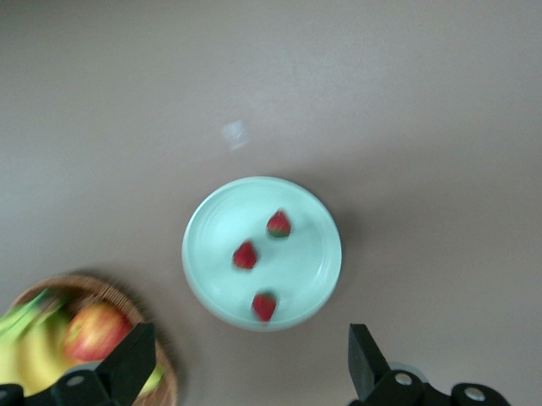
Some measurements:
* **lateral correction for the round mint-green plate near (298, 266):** right 4.2 centimeters
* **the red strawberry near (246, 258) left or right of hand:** left
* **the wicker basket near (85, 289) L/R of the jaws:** left
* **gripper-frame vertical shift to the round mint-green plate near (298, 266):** down 3.8 centimeters
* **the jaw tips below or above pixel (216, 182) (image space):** below
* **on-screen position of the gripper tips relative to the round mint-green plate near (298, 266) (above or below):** below
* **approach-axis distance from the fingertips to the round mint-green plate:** 26.0 centimeters
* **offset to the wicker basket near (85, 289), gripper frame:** left 24.4 centimeters, down 7.4 centimeters, forward 27.0 centimeters
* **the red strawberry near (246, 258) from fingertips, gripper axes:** left 2.4 centimeters, down 2.3 centimeters, forward 24.0 centimeters
